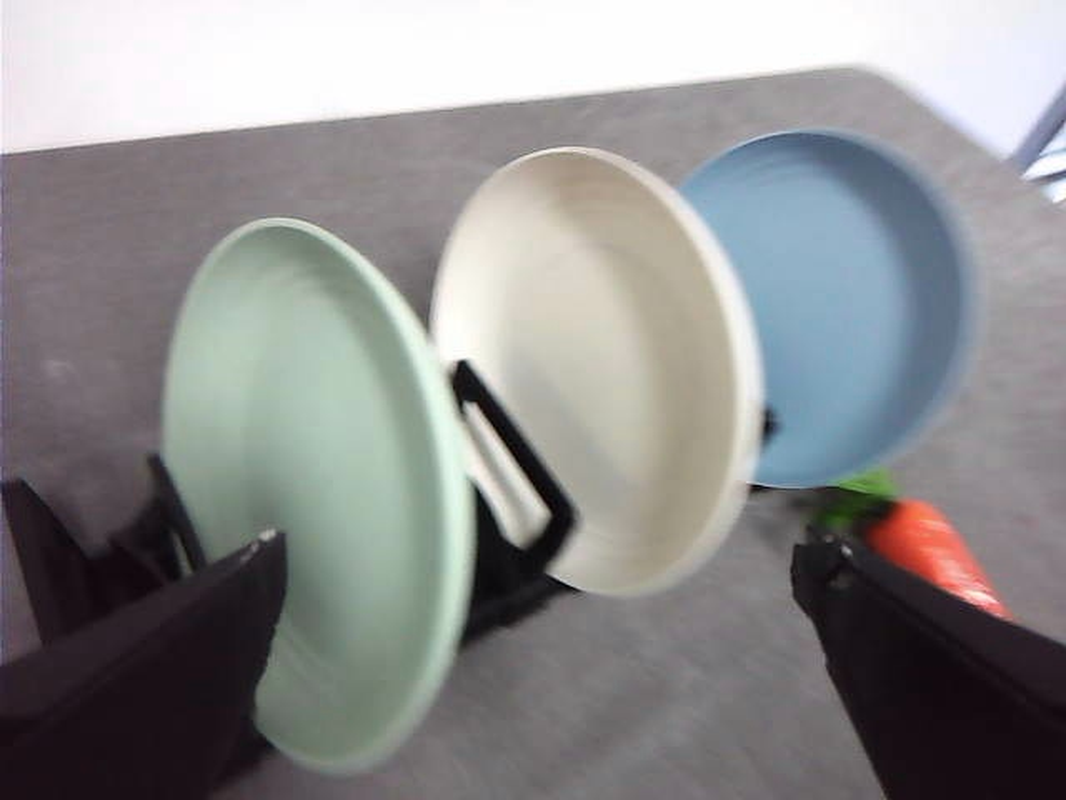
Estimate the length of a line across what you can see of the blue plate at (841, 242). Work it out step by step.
Actual span ≈ 19.3 cm
Edge pixels: (801, 132), (885, 457)
Span in the image = sqrt((885 - 801)^2 + (457 - 132)^2) = 336 px
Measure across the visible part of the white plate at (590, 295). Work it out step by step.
Actual span ≈ 19.7 cm
Edge pixels: (513, 164), (708, 553)
Span in the image = sqrt((708 - 513)^2 + (553 - 164)^2) = 435 px
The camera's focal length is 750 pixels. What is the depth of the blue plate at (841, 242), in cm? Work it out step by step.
Distance from the camera = focal length * actual span / span in the image = 750 * 19.3 / 336 = 43.1 cm
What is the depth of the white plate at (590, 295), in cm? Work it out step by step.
Distance from the camera = focal length * actual span / span in the image = 750 * 19.7 / 435 = 34.0 cm
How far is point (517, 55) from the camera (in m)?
0.695
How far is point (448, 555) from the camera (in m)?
0.230
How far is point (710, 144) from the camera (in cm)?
76.3
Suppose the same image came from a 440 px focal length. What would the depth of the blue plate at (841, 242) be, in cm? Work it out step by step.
Distance from the camera = focal length * actual span / span in the image = 440 * 19.3 / 336 = 25.3 cm
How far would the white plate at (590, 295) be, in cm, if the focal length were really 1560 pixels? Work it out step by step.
Distance from the camera = focal length * actual span / span in the image = 1560 * 19.7 / 435 = 70.6 cm
